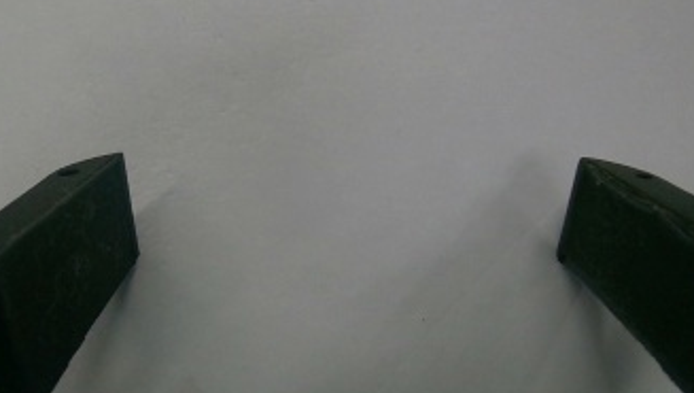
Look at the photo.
[request] Please report the distance between the lens and pixel [376, 139]. Reply in plain English.
[reply] Depth: 112 mm.
[request] Are the camera and pixel [580, 385] separated by more than 70 mm? Return a boolean.
[reply] True
[request] How far into the scene is pixel [245, 49], counting from the camera? Reply in plain English.
[reply] 120 mm.
[request] How much is the distance from pixel [155, 58] to pixel [211, 238]? Reply in plain English.
[reply] Approximately 53 mm.
